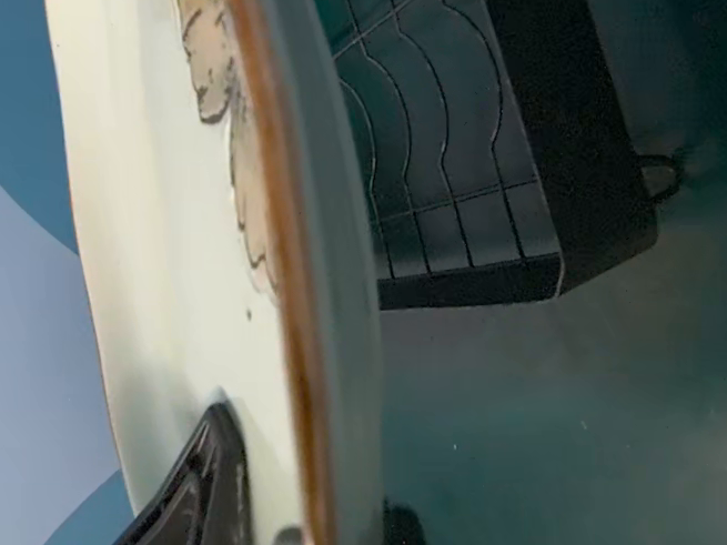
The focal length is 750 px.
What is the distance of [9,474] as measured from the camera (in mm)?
794

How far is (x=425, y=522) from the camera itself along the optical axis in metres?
0.54

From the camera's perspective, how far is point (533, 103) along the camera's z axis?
0.800ft

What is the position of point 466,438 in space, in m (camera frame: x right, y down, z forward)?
(0.059, 0.086, 0.463)

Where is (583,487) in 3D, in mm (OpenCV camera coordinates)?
(105, 93, 392)

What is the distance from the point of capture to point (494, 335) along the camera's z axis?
41.0 centimetres

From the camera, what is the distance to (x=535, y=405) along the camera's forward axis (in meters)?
0.40

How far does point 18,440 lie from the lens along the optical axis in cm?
79.6

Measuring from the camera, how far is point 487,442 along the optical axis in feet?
1.47

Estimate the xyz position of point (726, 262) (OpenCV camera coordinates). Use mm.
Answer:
(130, -6, 280)

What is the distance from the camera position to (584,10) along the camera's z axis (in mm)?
260

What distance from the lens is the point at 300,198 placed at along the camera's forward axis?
0.07m
